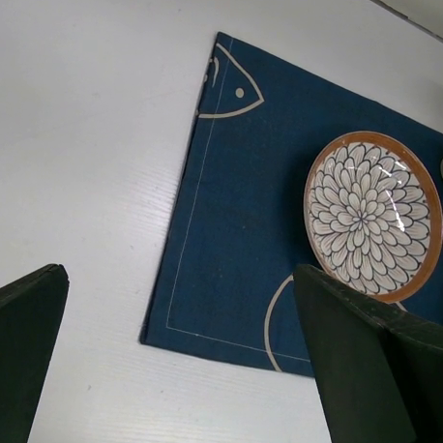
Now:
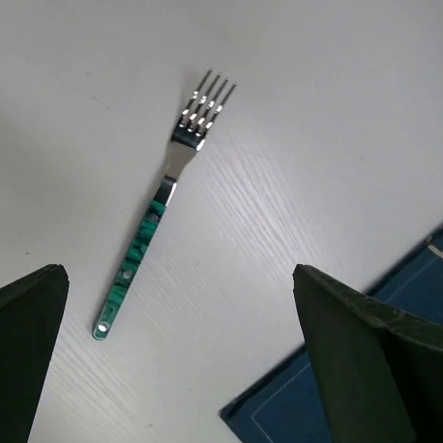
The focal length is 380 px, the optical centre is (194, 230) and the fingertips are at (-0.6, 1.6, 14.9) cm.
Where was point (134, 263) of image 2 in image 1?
out of view
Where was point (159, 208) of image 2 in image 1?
out of view
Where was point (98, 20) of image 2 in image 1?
out of view
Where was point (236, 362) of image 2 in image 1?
[119, 293]
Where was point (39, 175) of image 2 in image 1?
out of view
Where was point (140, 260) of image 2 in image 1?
out of view
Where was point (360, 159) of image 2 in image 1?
[94, 95]
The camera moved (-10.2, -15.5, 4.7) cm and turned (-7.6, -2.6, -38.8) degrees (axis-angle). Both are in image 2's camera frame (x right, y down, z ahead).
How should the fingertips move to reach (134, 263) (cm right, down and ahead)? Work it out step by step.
Match in image 1: out of view, so can't triangulate
Depth by eye ≈ 28.1 cm
Right of the camera = (x − centre x) × depth ÷ focal length = (134 − 194) × 28.1 ÷ 380 = -4.4 cm
Down from the camera = (y − centre y) × depth ÷ focal length = (263 − 230) × 28.1 ÷ 380 = 2.4 cm
From the fingertips = (right, down, depth) − fingertips = (-4.4, 2.4, 28.1) − (-0.6, 1.6, 14.9) = (-3.8, 0.8, 13.2) cm
Would the fingertips close on that exact spot? no
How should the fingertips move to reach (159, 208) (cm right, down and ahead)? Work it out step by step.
Match in image 1: out of view, so can't triangulate
Depth by eye ≈ 27.7 cm
Right of the camera = (x − centre x) × depth ÷ focal length = (159 − 194) × 27.7 ÷ 380 = -2.6 cm
Down from the camera = (y − centre y) × depth ÷ focal length = (208 − 230) × 27.7 ÷ 380 = -1.6 cm
From the fingertips = (right, down, depth) − fingertips = (-2.6, -1.6, 27.7) − (-0.6, 1.6, 14.9) = (-2.0, -3.2, 12.8) cm
Would the fingertips close on that exact spot? no
